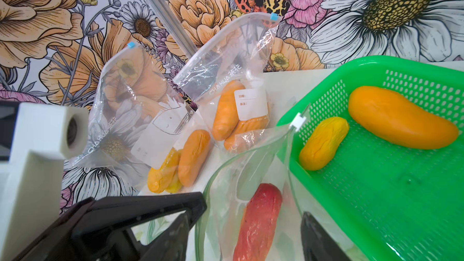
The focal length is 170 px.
Operator: Determine the axial distance between the fingertips and the smaller yellow mango at (318, 151).
Robot: 20.1 centimetres
Operator: Determine the axial distance between the fingertips and the large orange mango at (380, 109).
Robot: 20.8 centimetres
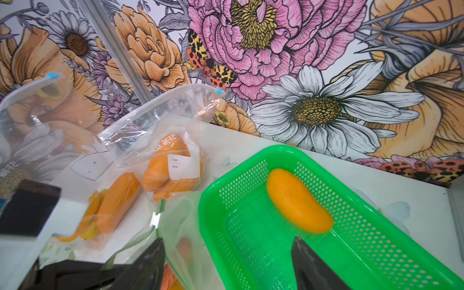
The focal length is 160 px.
Operator: Determine the axial distance between the fingertips and the green basket at (373, 256).
Robot: 11.5 centimetres
Operator: Determine the axial distance between the fingertips and the orange mango at (290, 195).
Robot: 19.7 centimetres
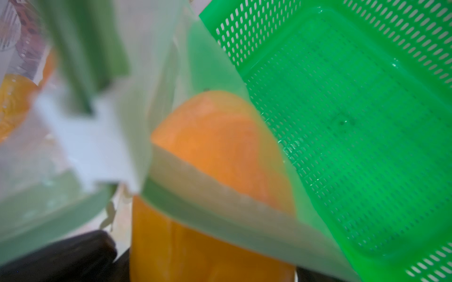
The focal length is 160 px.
Operator: Determine the axial distance between the fingertips and the green basket at (344, 67).
Robot: 17.7 centimetres
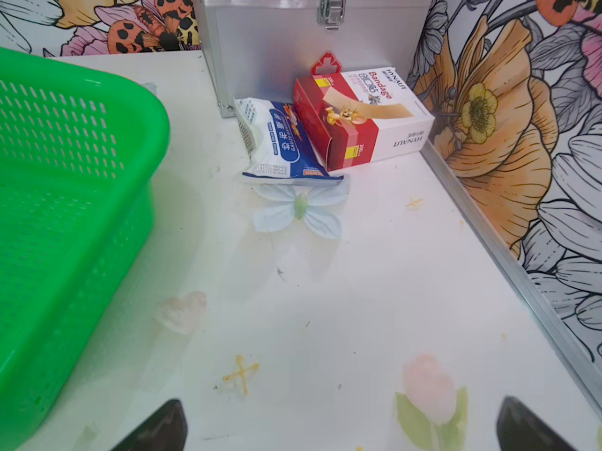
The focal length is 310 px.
Operator: Determine the axial distance between the fingertips and the green basket at (35, 140).
Robot: 20.2 centimetres
